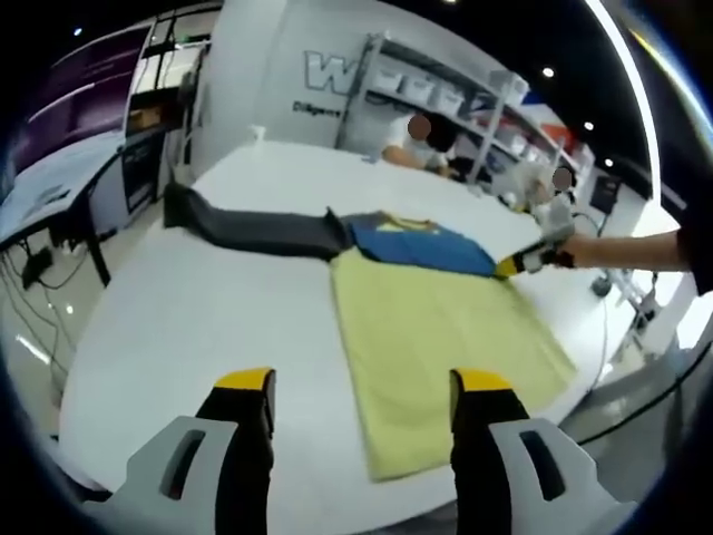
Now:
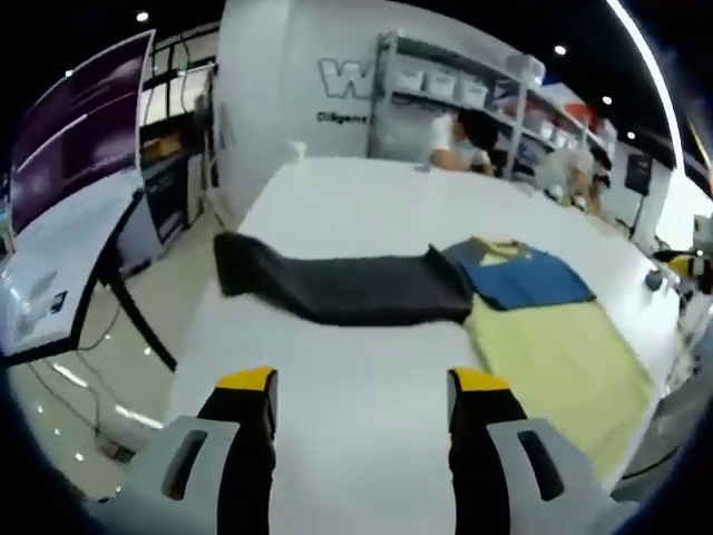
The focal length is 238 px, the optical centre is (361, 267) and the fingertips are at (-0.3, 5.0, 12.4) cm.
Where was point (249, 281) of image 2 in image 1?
[181, 219]
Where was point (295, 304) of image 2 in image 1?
[208, 235]
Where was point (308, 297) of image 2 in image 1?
[218, 231]
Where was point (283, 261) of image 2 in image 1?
[209, 208]
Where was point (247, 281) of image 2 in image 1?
[180, 219]
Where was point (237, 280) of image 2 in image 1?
[173, 218]
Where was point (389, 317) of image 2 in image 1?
[273, 249]
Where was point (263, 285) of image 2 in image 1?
[189, 222]
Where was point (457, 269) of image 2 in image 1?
[344, 226]
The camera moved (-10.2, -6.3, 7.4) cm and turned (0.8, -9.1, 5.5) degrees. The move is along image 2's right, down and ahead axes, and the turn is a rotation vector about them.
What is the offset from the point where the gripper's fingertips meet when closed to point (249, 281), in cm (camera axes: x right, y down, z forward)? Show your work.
In image 1: (181, 219)
Lens distortion: too large to triangulate
Depth by eye: about 25.2 cm
Right of the camera: about -13.0 cm
Down from the camera: about 1.6 cm
From the fingertips = (right, down, depth) - fingertips = (-13.0, 1.6, 25.2) - (-0.3, 5.0, 12.4) = (-12.7, -3.4, 12.8) cm
Would closing now pinch that exact spot? no
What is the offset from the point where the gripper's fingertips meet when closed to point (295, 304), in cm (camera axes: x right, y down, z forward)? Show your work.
In image 1: (208, 235)
Lens distortion: too large to triangulate
Depth by eye: about 23.4 cm
Right of the camera: about -6.7 cm
Down from the camera: about 3.8 cm
From the fingertips = (right, down, depth) - fingertips = (-6.7, 3.8, 23.4) - (-0.3, 5.0, 12.4) = (-6.4, -1.2, 11.0) cm
Would closing now pinch that exact spot? no
